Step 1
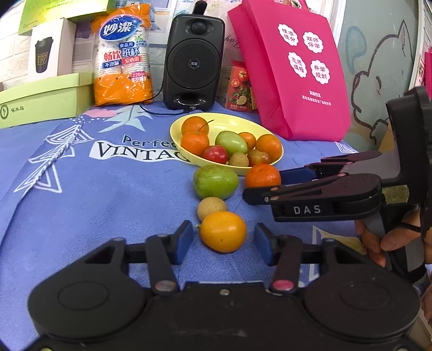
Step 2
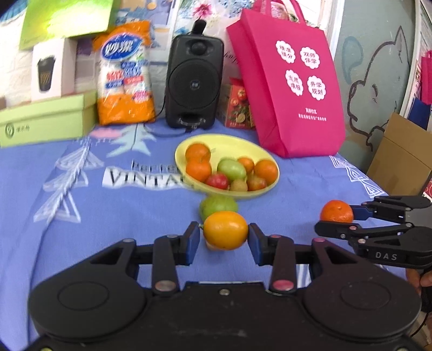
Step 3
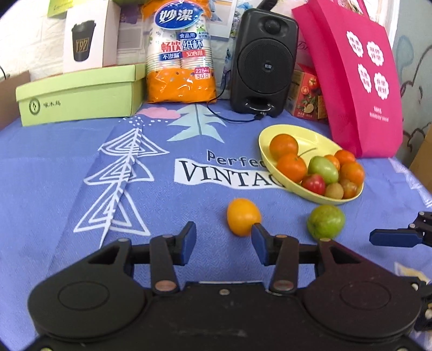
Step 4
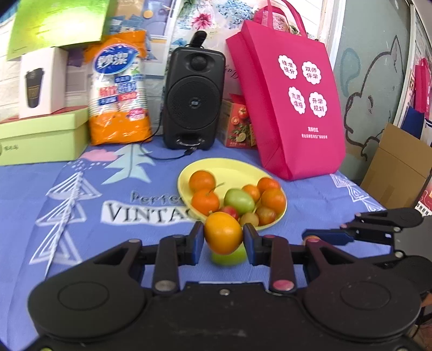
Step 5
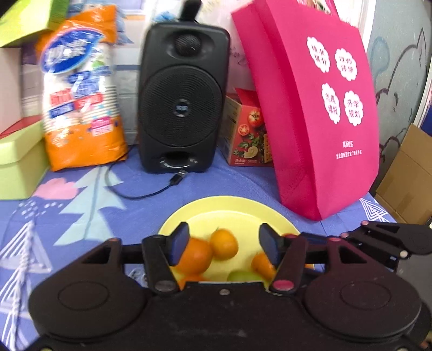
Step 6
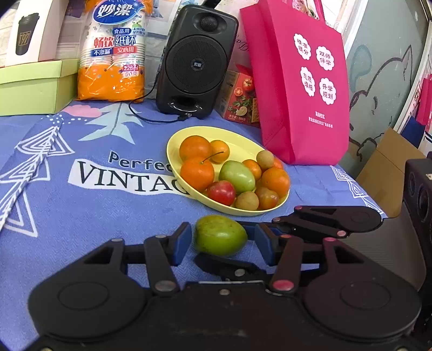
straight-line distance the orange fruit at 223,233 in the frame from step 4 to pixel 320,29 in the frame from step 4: 774 mm
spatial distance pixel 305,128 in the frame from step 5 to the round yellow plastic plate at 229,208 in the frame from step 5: 145 mm
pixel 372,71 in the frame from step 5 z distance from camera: 464 mm
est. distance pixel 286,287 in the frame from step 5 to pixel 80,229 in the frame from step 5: 237 mm
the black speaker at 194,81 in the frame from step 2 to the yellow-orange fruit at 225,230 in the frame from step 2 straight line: 379 mm
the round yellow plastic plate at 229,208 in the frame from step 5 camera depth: 268 mm
